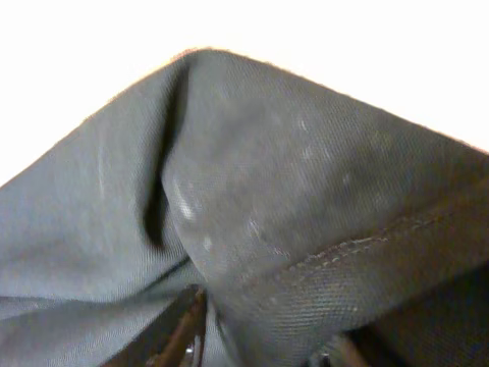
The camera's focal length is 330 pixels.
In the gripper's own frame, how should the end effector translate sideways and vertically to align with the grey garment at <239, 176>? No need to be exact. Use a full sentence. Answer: To line the gripper up with the grey garment at <239, 176> in its own frame, it should move 1 centimetre left and 2 centimetres up.
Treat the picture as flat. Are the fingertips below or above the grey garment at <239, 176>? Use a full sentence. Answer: In the picture, the fingertips are below the grey garment at <239, 176>.
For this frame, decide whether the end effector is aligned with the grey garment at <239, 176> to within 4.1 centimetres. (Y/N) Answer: Y
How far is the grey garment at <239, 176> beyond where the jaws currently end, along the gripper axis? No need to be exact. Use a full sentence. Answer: The fingertips would come level with the grey garment at <239, 176> after a forward move of 4 centimetres.
